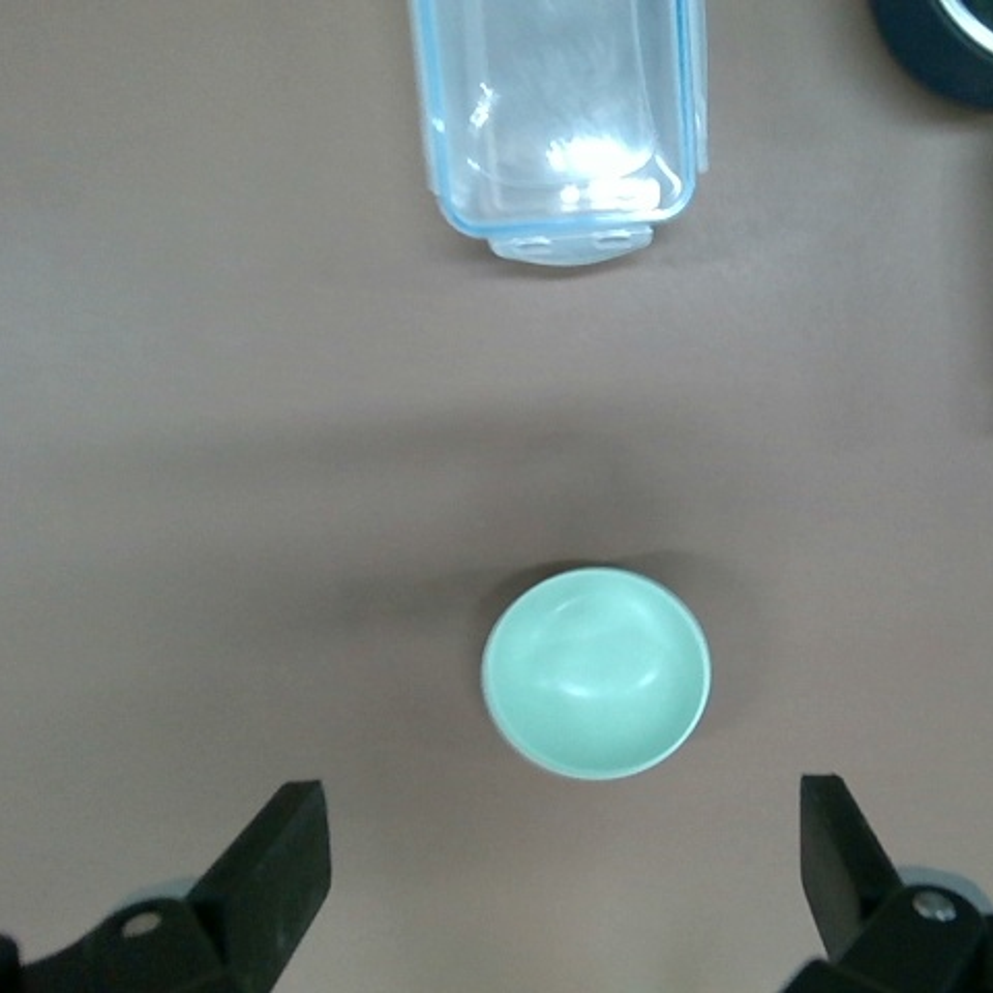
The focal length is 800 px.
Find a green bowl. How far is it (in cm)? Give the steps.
Location: (596, 660)
Edge pixels: (483, 673), (708, 673)
Apparent span = 708 - 483 = 225 px
Real span ≈ 14.0 cm
Distance from the camera = focal length * real span / apparent span = 800 * 14.0 / 225 = 49.8 cm
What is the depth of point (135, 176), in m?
0.47
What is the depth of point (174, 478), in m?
0.51
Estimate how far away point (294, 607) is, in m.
0.52
